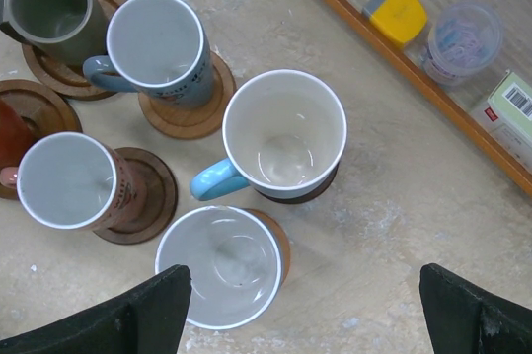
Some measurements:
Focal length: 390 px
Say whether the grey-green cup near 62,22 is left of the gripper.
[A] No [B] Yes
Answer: [B]
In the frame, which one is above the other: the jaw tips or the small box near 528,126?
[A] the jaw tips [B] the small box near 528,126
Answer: [B]
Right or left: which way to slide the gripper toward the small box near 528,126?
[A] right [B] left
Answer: [A]
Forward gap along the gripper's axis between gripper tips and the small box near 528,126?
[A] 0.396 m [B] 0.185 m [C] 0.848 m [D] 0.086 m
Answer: [B]
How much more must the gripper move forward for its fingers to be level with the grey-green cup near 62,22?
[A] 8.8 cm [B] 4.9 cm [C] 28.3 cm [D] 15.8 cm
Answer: [C]
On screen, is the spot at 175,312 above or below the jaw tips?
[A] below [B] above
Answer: [A]
